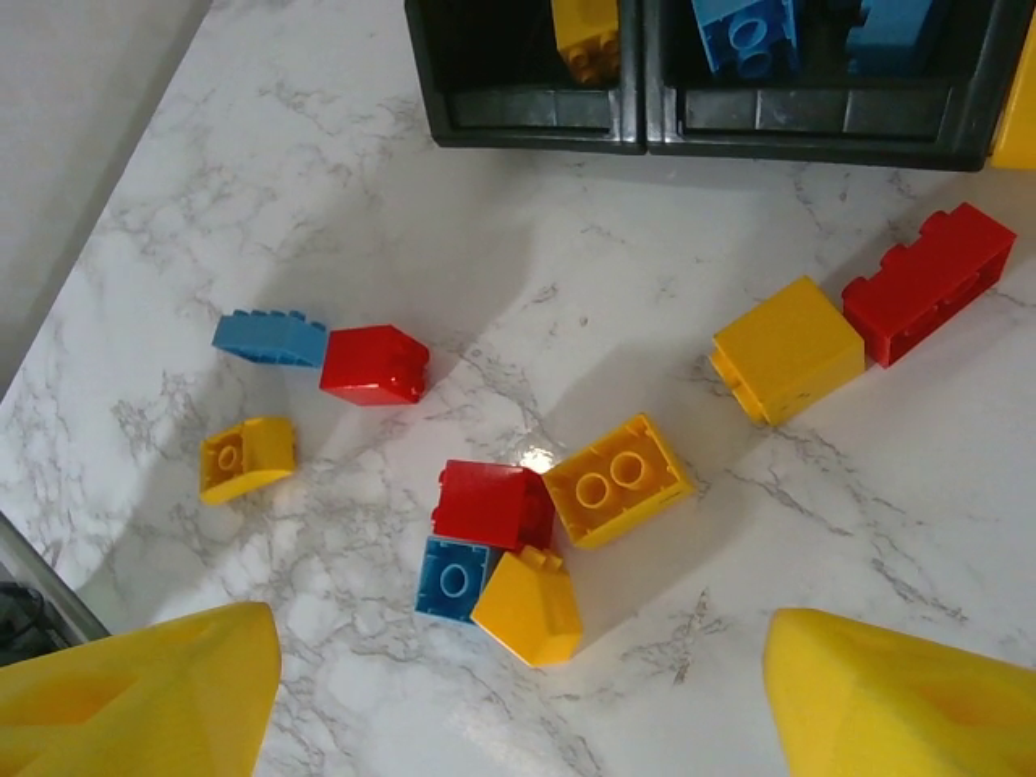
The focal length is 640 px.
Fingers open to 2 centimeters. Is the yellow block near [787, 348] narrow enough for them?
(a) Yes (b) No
b
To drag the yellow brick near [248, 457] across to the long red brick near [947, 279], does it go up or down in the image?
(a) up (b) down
a
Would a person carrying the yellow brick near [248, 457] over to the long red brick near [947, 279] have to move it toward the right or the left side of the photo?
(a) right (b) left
a
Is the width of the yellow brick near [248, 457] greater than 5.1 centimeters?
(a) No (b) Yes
a
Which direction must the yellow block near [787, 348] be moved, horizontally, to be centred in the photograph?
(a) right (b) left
b
